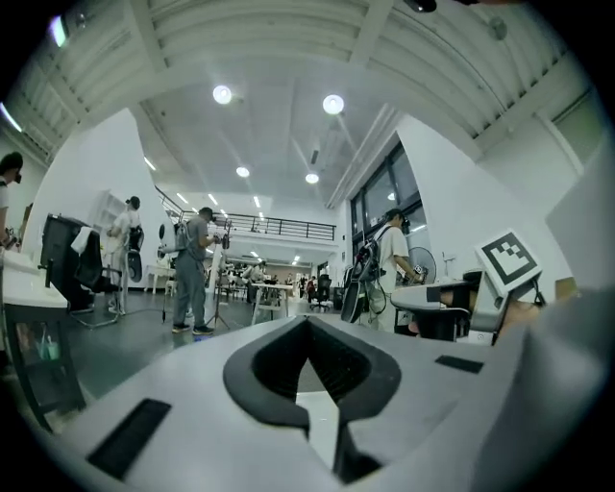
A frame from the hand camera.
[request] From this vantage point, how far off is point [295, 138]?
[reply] 4.27 metres
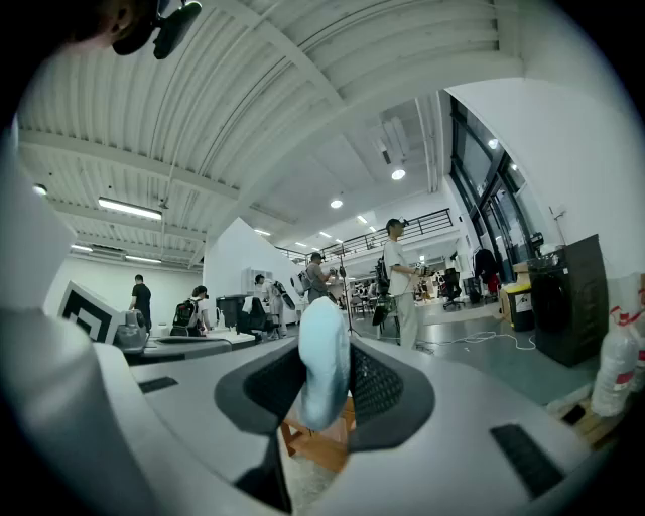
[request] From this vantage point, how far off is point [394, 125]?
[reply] 3.36 metres
